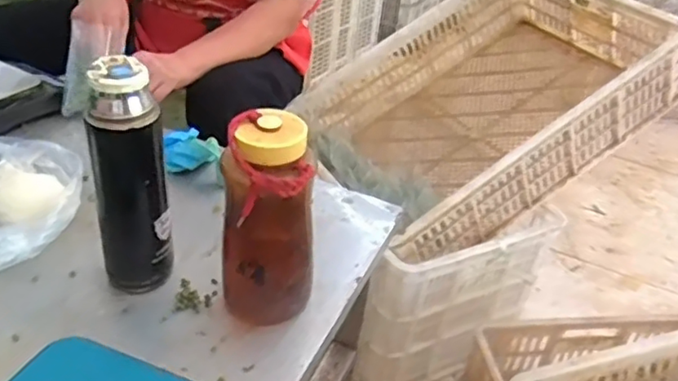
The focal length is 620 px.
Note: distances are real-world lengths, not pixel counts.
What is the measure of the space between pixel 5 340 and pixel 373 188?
2.086 feet

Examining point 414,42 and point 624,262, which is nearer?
point 414,42

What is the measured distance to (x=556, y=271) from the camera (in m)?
1.427

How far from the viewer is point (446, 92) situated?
4.358ft

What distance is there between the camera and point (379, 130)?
1335 mm

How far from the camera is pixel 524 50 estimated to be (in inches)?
52.39

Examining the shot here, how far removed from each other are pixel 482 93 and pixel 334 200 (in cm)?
64.4

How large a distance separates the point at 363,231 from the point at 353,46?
1.518 meters

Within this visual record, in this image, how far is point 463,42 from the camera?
1.343 metres

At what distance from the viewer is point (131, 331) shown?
1.968ft

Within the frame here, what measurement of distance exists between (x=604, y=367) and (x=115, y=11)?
0.839 m

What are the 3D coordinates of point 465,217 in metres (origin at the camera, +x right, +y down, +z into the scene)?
(0.207, 0.044, 1.012)

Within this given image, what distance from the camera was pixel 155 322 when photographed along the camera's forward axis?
607 mm

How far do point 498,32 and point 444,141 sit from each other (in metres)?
0.298

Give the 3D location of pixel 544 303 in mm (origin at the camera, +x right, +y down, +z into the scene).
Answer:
(423, 233, 1272)

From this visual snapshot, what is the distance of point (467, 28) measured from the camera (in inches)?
52.93

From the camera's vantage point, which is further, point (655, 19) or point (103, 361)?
point (655, 19)

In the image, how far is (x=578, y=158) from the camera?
1.079 meters

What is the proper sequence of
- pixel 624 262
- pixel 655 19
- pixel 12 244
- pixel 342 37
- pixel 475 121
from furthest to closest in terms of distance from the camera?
pixel 342 37 > pixel 624 262 > pixel 475 121 > pixel 655 19 > pixel 12 244

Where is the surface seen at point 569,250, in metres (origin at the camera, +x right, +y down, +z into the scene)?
(0.557, 0.146, 1.491)

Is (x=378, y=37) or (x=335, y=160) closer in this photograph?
(x=335, y=160)

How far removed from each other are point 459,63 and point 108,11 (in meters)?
0.737

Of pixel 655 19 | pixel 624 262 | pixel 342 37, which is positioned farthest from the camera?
pixel 342 37
